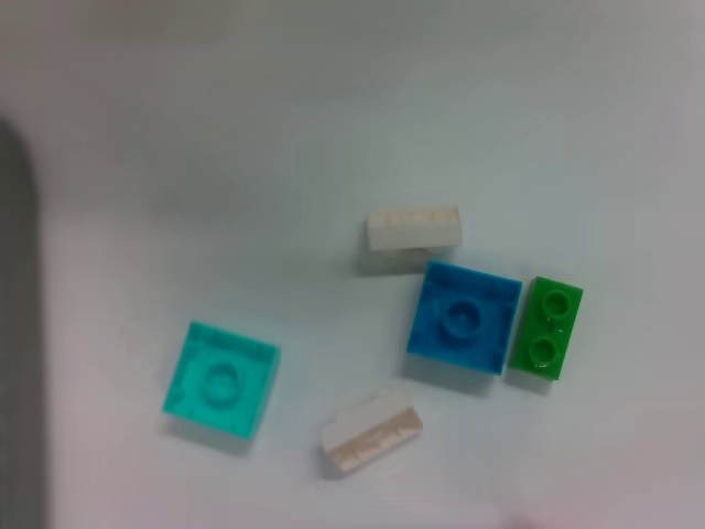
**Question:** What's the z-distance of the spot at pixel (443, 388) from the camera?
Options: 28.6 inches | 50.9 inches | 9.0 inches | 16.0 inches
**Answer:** 9.0 inches

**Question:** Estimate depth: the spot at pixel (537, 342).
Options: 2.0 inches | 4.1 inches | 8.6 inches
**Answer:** 8.6 inches

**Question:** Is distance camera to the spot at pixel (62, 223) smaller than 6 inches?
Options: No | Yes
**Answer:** No

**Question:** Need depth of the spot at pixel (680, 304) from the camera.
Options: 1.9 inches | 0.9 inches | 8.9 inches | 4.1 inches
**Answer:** 8.9 inches

